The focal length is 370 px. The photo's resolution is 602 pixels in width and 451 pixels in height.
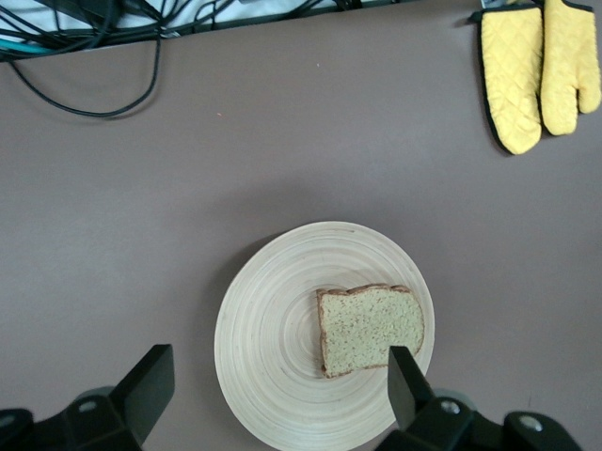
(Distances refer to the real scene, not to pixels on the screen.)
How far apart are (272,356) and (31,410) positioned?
0.901 ft

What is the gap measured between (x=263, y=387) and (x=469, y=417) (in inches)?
15.78

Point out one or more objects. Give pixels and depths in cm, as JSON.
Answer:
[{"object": "plate", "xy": [274, 320], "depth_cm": 46.8}]

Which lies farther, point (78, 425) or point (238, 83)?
point (238, 83)

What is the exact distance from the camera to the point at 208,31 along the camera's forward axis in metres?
0.461

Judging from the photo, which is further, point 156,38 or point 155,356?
point 156,38

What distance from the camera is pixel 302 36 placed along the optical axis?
0.496 meters

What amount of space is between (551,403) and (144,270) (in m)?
0.707

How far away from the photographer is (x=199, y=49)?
17.99 inches

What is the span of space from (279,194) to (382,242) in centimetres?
15.3

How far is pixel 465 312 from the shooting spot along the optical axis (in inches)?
22.88

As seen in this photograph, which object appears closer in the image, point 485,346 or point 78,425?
point 78,425

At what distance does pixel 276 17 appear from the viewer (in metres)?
0.487

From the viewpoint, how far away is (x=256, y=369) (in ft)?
1.497

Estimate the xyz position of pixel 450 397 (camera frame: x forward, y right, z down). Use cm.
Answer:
(11.0, 4.4, 5.1)

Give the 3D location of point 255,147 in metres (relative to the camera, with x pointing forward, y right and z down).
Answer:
(0.479, -0.064, -0.109)

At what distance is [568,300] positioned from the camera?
25.46 inches

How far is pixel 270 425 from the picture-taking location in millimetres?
457
